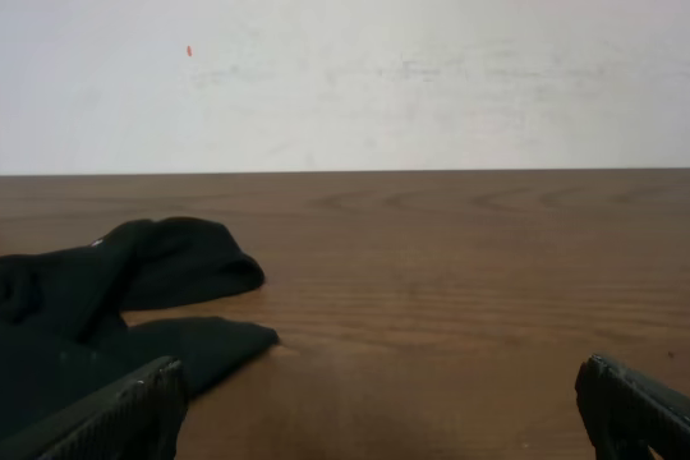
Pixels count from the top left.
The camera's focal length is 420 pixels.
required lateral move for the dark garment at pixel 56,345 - Left
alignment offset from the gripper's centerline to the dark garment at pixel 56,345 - Left: 0.198 m / down: 0.100 m
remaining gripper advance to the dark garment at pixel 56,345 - 0.121 m
